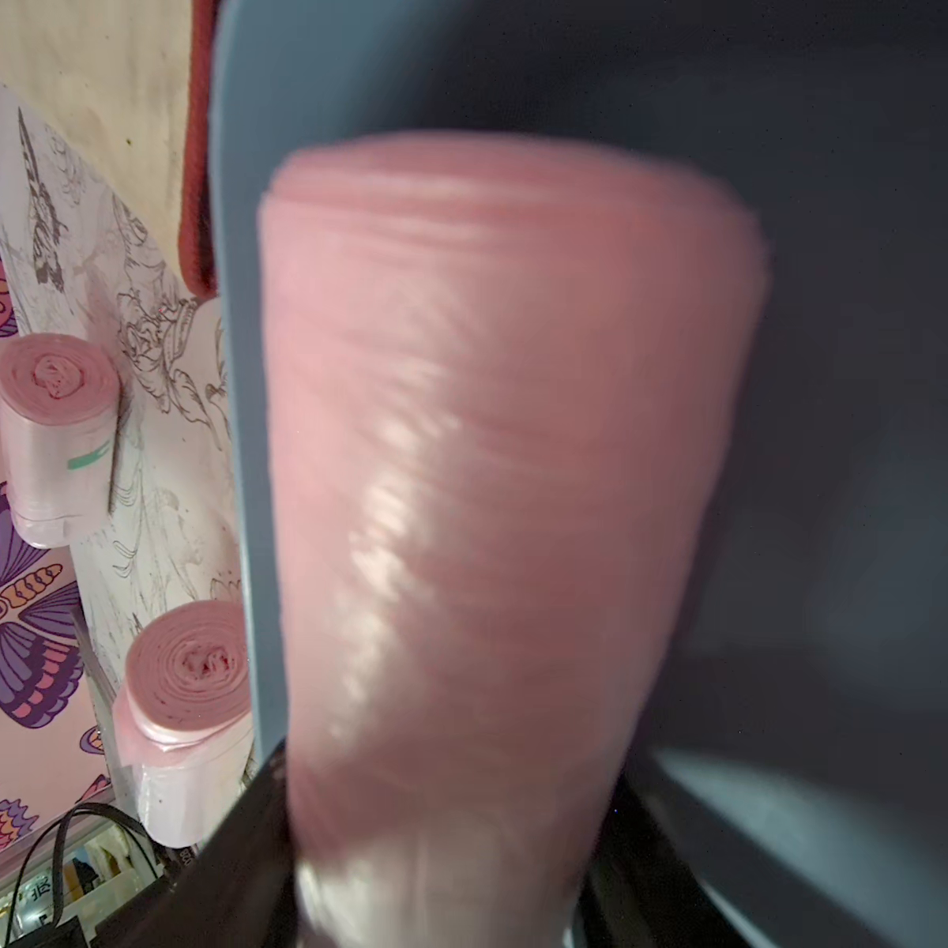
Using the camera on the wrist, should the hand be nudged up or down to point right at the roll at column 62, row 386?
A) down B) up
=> B
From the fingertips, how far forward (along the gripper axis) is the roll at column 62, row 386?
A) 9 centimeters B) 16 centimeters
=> B
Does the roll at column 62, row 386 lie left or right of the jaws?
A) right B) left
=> B
